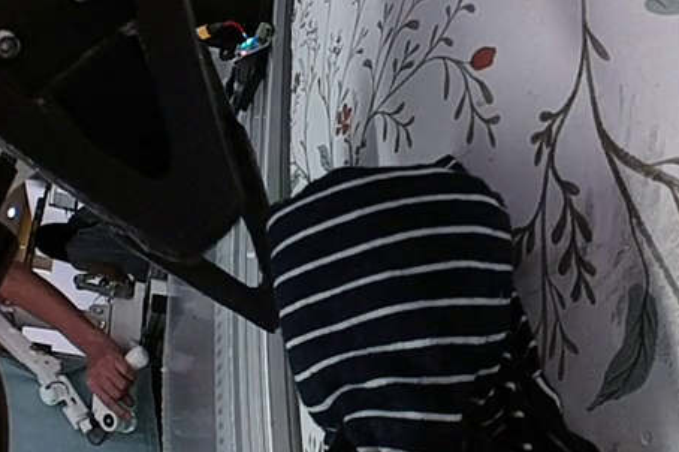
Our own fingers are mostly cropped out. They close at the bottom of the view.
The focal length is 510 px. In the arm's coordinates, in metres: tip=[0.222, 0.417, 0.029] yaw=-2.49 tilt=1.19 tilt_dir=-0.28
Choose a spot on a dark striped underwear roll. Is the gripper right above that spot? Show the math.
Dark striped underwear roll: at (407, 334)
Going straight down, the gripper lands at: (411, 436)
Offset right in the picture ≈ 0.017 m
Offset up in the picture ≈ 0.020 m
Picture right, in the arm's axes = (cos(yaw), sin(yaw)) = (cos(-2.49), sin(-2.49)) = (-0.795, -0.606)
Picture up, in the arm's axes = (-sin(yaw), cos(yaw)) = (0.606, -0.795)
Move = offset right * picture right + offset up * picture up = 0.017 * (-0.795, -0.606) + 0.020 * (0.606, -0.795) = (-0.001, -0.026) m
New position = tip + move = (0.222, 0.417) + (-0.001, -0.026) = (0.221, 0.391) m
Length of the move = sqrt((-0.001)^2 + (-0.026)^2) = 0.026 m
Lined up (within 0.02 m)? 0.026 >= 0.02, so no
